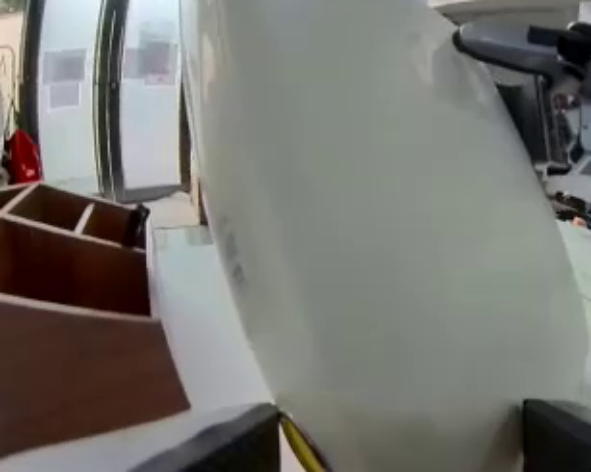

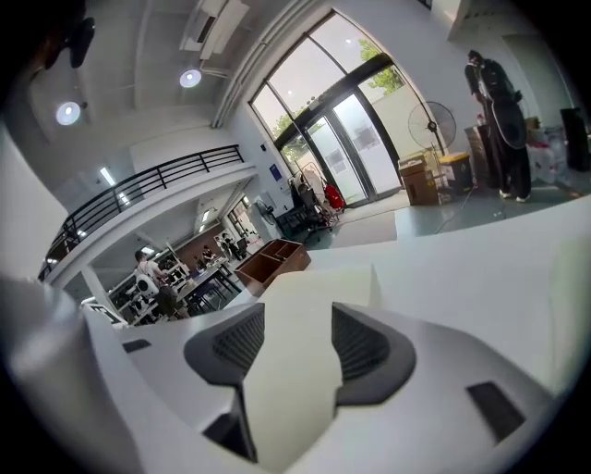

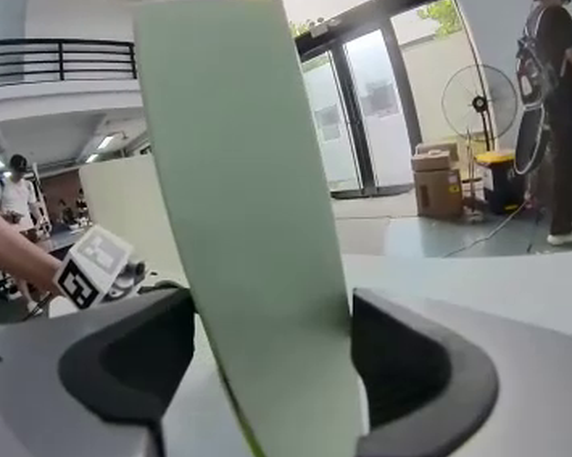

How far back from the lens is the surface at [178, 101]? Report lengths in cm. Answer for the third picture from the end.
I'd estimate 290.3 cm.
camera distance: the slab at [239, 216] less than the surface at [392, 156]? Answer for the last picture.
yes
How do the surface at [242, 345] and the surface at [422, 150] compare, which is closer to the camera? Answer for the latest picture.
Pretty sure it's the surface at [242, 345].
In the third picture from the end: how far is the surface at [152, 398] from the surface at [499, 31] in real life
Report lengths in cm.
That's roughly 33.9 cm.
